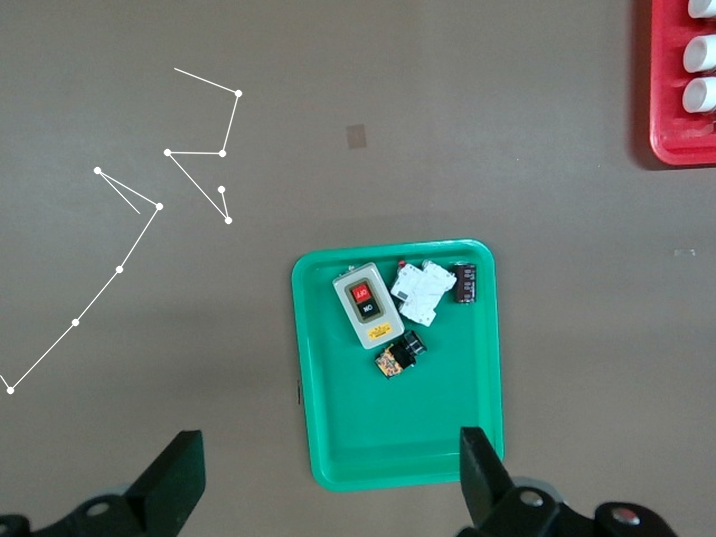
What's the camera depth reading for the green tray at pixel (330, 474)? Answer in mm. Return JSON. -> {"estimate_mm": 592}
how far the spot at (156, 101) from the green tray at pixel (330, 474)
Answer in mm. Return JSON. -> {"estimate_mm": 548}
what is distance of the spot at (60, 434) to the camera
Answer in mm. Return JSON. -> {"estimate_mm": 606}
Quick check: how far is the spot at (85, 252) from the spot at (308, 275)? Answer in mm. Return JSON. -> {"estimate_mm": 303}
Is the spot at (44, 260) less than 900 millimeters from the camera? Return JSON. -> {"estimate": true}
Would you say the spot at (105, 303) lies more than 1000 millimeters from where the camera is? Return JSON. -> {"estimate": false}
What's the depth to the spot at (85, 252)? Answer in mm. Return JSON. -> {"estimate_mm": 577}
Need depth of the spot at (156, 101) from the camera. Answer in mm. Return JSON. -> {"estimate_mm": 555}
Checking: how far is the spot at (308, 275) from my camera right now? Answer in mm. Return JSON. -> {"estimate_mm": 567}
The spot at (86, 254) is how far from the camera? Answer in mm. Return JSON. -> {"estimate_mm": 577}
